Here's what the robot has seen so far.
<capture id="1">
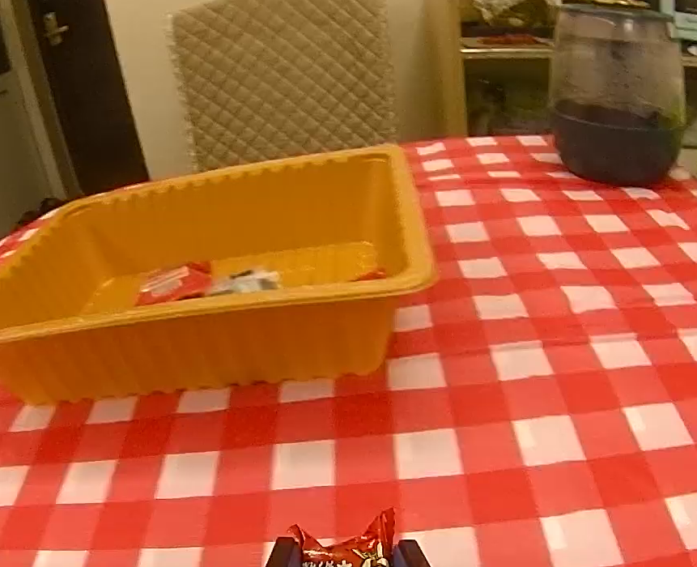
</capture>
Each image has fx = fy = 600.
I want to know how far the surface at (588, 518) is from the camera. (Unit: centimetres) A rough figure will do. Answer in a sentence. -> The surface at (588, 518) sits about 21 cm away.
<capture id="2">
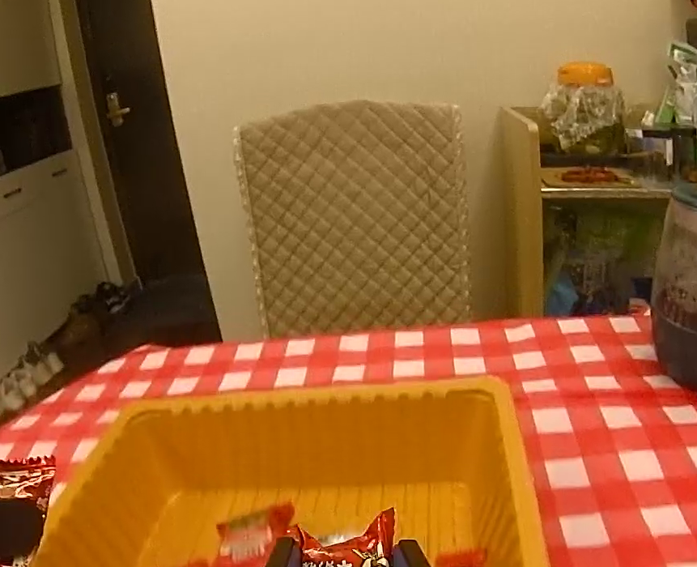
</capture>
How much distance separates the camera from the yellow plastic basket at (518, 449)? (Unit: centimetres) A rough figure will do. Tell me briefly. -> 32 cm from the camera.
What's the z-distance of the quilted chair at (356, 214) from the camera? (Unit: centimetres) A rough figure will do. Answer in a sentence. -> I'd estimate 117 cm.
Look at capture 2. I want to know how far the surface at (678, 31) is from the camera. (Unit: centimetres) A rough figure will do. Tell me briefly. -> Depth: 115 cm.
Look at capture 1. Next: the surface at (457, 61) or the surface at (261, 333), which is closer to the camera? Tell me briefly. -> The surface at (261, 333), by the look of it.
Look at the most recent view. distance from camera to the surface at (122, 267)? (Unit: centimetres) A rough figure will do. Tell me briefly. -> About 323 cm.
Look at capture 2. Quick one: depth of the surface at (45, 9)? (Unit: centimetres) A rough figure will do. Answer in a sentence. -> That's 268 cm.
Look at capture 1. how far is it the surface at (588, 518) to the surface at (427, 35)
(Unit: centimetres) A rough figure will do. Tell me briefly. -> About 128 cm.
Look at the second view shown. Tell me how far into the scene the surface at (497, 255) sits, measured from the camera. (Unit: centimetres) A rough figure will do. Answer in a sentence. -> The surface at (497, 255) sits about 138 cm away.
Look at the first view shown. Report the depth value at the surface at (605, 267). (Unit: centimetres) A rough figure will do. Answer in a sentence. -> The surface at (605, 267) sits about 38 cm away.
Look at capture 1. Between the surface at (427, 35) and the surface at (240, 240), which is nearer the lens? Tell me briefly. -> Looks like the surface at (240, 240).
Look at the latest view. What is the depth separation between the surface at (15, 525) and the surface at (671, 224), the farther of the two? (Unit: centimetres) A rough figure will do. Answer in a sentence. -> It's 29 cm deeper.
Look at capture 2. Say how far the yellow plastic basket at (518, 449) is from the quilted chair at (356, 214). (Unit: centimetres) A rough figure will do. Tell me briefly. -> ~89 cm
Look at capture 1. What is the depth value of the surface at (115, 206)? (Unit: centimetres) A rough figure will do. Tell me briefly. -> About 45 cm from the camera.
